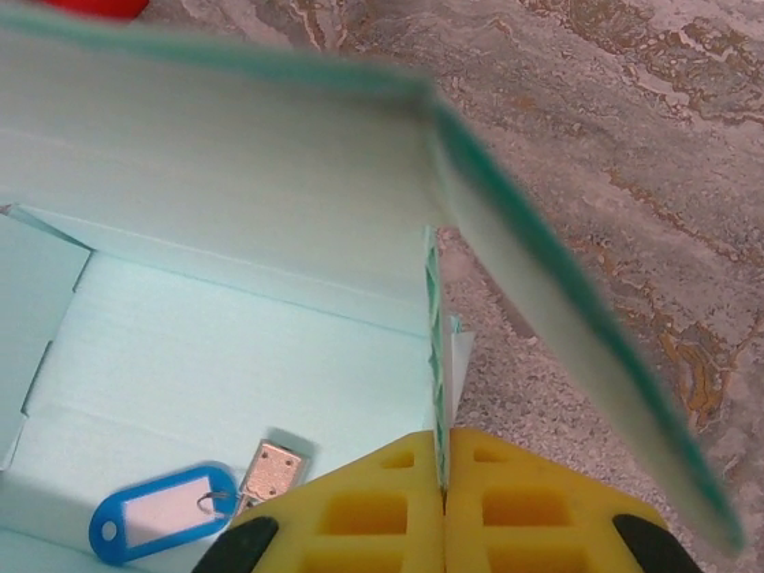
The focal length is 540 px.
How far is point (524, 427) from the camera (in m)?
0.184
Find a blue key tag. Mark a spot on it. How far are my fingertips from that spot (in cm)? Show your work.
Where the fingertips would meet: at (445, 459), depth ≈ 9.3 cm
Blue key tag: at (156, 516), depth ≈ 18.0 cm
Ahead = object depth - fingertip depth = 18.0 - 9.3 = 8.7 cm
Right of the fingertips ≈ -9.8 cm
Down from the fingertips ≈ 5.3 cm
Distance = √(ahead² + right² + down²) = √(8.7² + (-9.8)² + 5.3²) = 14.1 cm
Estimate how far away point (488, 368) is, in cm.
19.0
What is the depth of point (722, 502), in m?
0.171
